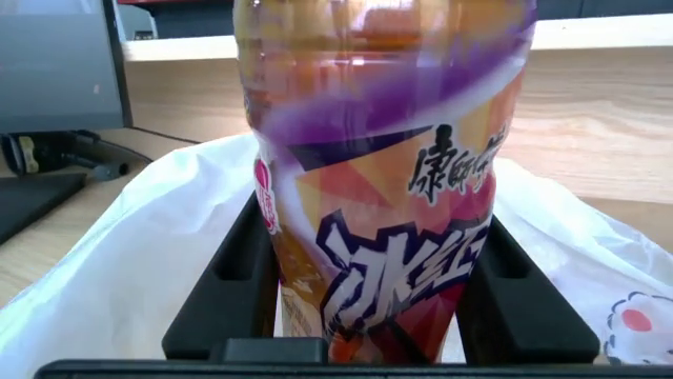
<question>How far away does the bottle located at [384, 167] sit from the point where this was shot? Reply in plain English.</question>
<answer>Around 6.1cm.</answer>
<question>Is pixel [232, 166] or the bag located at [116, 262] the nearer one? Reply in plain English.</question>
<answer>It looks like the bag located at [116, 262] is nearer.</answer>
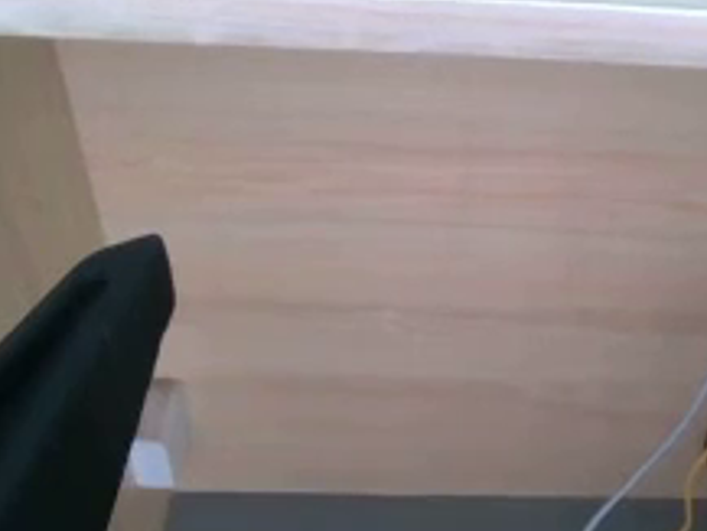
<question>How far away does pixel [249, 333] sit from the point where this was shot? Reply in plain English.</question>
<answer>Around 115.3cm.</answer>
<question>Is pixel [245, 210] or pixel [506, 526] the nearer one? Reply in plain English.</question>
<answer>It looks like pixel [245, 210] is nearer.</answer>
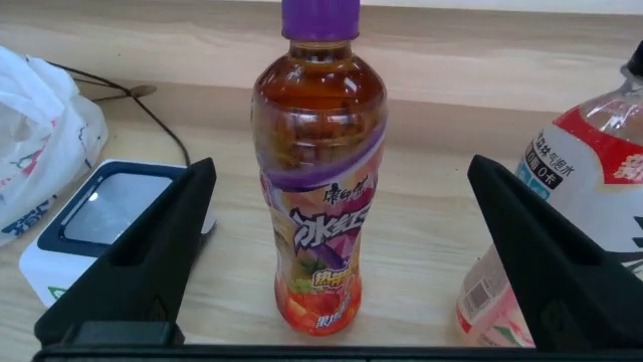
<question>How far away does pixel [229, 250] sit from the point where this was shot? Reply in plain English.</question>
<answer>Around 31.4cm.</answer>
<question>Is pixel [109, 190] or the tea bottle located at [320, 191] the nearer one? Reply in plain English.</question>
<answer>It looks like the tea bottle located at [320, 191] is nearer.</answer>
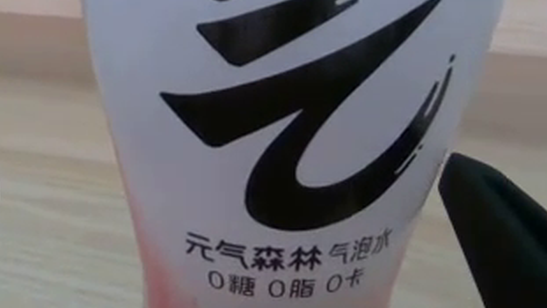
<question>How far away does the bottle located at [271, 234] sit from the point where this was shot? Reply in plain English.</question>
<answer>Around 9.2cm.</answer>
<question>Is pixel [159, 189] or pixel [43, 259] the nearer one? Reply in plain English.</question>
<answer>It looks like pixel [159, 189] is nearer.</answer>
